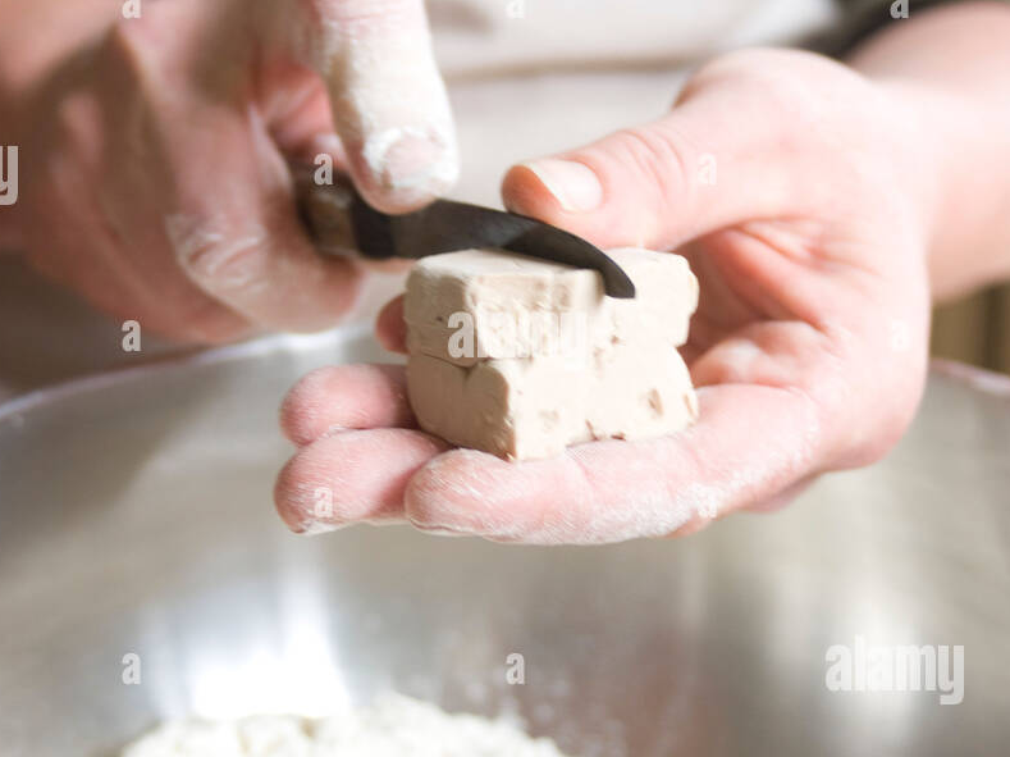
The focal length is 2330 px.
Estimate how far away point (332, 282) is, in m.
0.552
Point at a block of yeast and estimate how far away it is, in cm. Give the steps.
Pixel: (548, 350)
Opposite edges: (410, 350), (680, 356)
Span in pixels = √((680 − 410)² + (356 − 350)²) = 270 px
True span ≈ 5.5 cm
Distance = focal length × true span / span in pixels = 2330 × 5.5 / 270 = 47.5 cm
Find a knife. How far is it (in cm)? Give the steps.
Pixel: (439, 232)
Opposite edges: (297, 204), (631, 282)
Span in pixels = √((631 − 297)² + (282 − 204)²) = 343 px
True span ≈ 7.5 cm
Distance = focal length × true span / span in pixels = 2330 × 7.5 / 343 = 50.9 cm
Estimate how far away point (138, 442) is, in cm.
55.9
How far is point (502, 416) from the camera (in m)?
0.466
